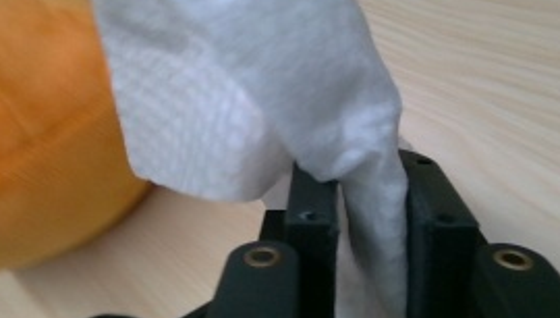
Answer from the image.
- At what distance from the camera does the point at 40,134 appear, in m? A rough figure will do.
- 0.15 metres
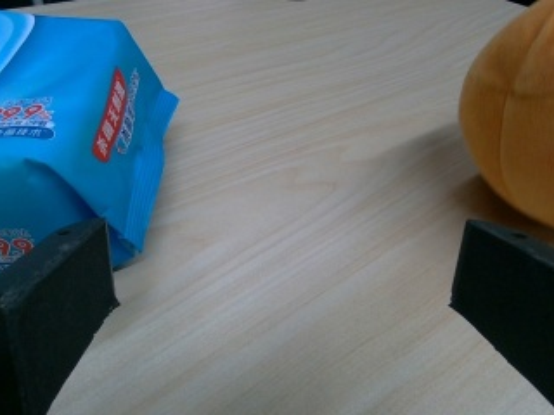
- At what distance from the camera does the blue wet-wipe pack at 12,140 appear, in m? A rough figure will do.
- 0.11 metres
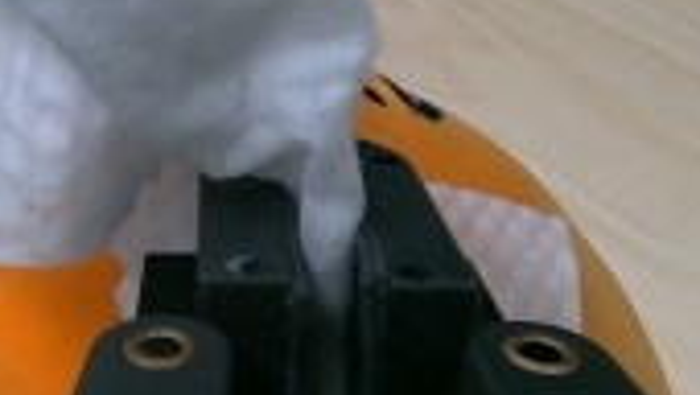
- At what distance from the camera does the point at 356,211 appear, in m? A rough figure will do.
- 0.09 metres
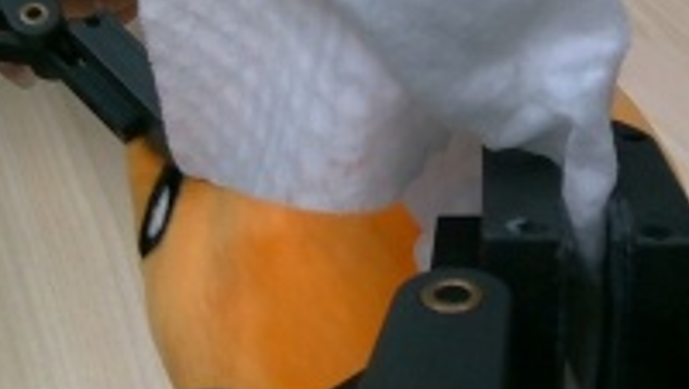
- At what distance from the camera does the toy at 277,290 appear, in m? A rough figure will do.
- 0.12 metres
